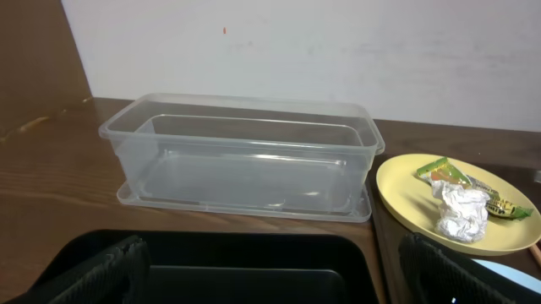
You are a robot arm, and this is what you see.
For alignment with the tub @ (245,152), the direction of travel is left.
The arm's lateral step to align the jaws with the plate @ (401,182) is 185 millimetres right.
To line up with the black tray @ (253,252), the gripper must shift left.
Viewed through the wrist-mounted camera, the black tray is displaced vertically from the gripper's boresight by 133 millimetres down.
